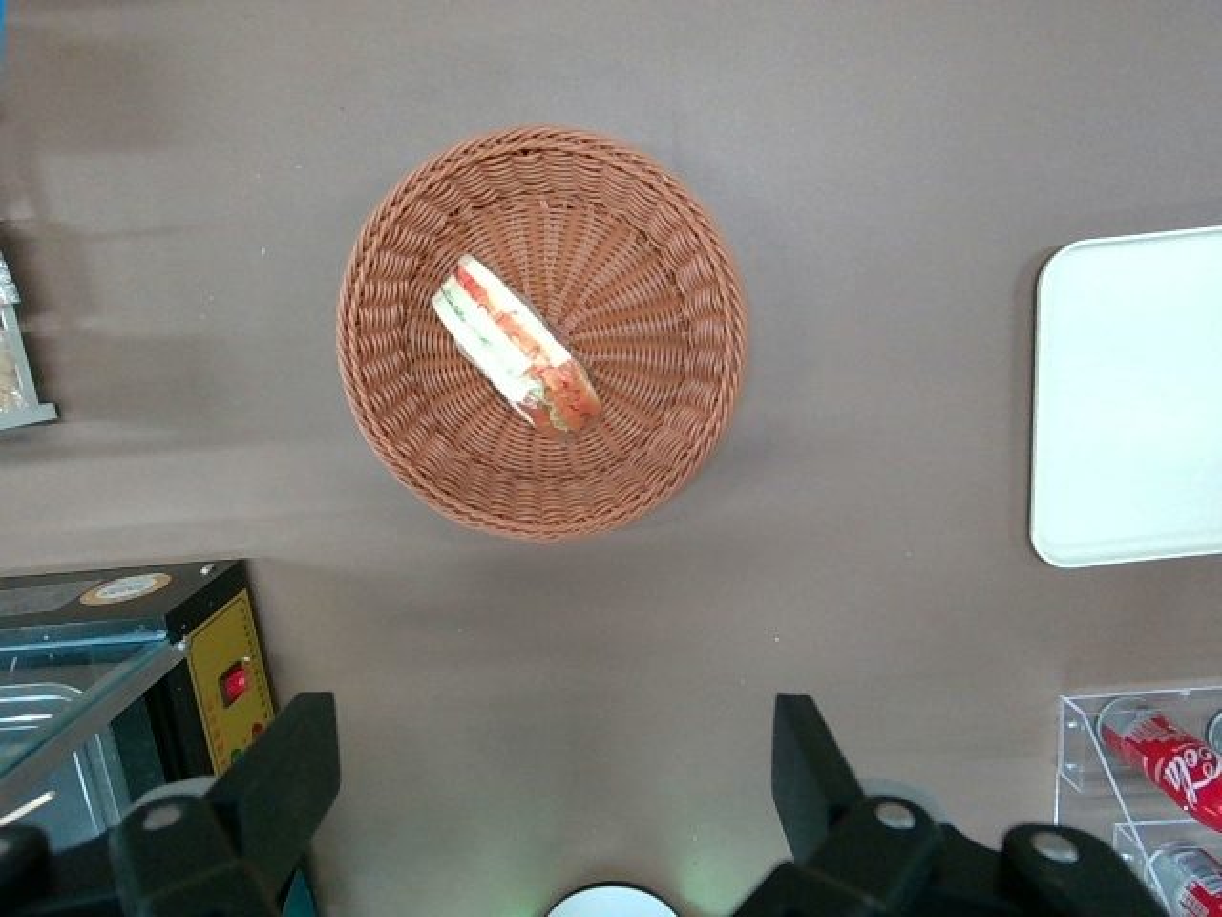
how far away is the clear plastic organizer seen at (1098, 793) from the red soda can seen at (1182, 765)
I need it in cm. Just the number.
12.6
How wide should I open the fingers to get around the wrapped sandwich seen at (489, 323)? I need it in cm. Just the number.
5.0
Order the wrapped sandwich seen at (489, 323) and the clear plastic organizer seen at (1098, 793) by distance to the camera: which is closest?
wrapped sandwich
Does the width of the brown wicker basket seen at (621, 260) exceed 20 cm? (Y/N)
Y
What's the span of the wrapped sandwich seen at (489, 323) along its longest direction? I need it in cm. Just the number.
14.7
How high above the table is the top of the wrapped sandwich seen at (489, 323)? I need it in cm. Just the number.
13.1
